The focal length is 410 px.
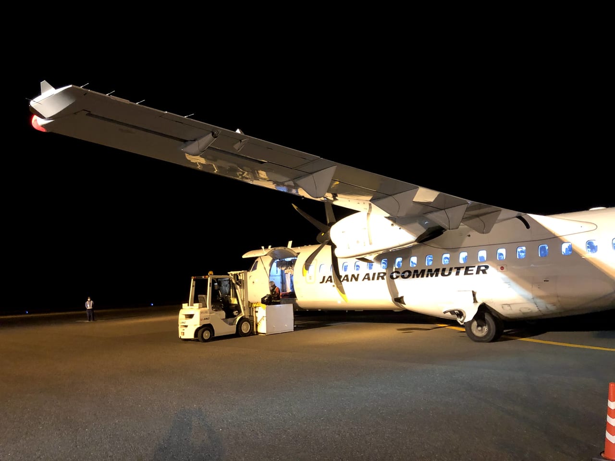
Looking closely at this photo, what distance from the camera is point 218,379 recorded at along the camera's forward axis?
7371 millimetres

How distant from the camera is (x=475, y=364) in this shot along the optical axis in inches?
306

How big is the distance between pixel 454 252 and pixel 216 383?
7.09 metres

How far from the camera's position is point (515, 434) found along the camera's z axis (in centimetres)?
432

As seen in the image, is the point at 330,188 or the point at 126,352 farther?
the point at 126,352

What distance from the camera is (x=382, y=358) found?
854 centimetres

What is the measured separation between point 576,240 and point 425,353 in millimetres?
4287

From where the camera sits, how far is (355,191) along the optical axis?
7.98 m

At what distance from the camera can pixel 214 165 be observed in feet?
22.5

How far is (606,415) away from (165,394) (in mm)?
5997

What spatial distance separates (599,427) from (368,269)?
879cm

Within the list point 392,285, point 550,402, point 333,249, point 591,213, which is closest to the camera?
point 550,402

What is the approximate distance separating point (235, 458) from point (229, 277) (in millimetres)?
9854

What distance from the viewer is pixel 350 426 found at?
4.73m

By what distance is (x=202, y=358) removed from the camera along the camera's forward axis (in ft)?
31.1

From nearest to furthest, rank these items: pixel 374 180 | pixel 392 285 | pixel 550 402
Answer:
pixel 550 402
pixel 374 180
pixel 392 285

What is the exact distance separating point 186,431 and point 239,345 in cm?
657

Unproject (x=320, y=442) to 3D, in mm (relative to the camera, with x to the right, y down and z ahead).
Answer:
(134, 2229, 4312)

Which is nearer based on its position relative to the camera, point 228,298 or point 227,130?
point 227,130

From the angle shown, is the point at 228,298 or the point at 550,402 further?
the point at 228,298

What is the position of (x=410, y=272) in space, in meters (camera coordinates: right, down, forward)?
(2.96, 1.19, 11.74)

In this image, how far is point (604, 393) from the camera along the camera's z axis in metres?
5.63

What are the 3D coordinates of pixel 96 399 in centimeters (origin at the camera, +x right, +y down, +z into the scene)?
(-330, 264, 639)
